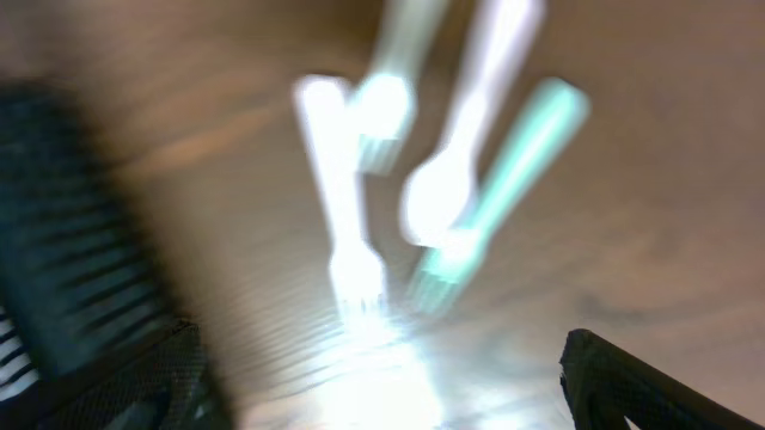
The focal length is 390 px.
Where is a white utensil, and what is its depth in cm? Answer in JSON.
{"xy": [356, 268], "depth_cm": 24.7}
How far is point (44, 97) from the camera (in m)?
0.233
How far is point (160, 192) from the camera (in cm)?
24.6
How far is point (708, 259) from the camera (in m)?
0.236
